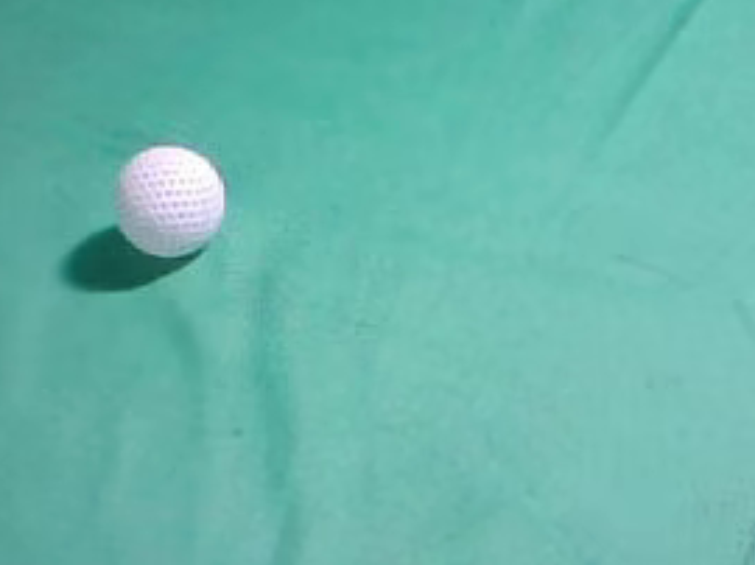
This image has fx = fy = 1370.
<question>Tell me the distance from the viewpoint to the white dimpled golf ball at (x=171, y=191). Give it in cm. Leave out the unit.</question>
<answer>49.2</answer>
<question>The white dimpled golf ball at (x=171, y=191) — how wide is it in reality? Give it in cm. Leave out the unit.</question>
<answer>3.9</answer>
